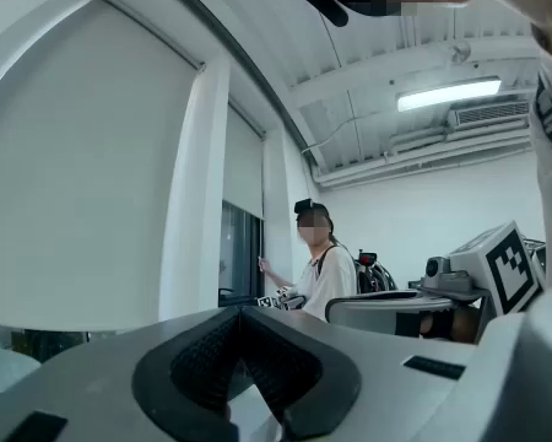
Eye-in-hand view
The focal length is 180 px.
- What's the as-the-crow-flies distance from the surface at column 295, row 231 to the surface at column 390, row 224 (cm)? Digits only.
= 173.7
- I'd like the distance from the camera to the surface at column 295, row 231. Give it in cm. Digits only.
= 139.6
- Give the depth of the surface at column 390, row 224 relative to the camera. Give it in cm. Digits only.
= 241.0
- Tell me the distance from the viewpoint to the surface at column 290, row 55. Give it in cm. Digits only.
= 121.1
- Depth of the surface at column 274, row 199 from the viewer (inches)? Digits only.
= 56.3
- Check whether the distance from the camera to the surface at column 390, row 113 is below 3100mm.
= yes
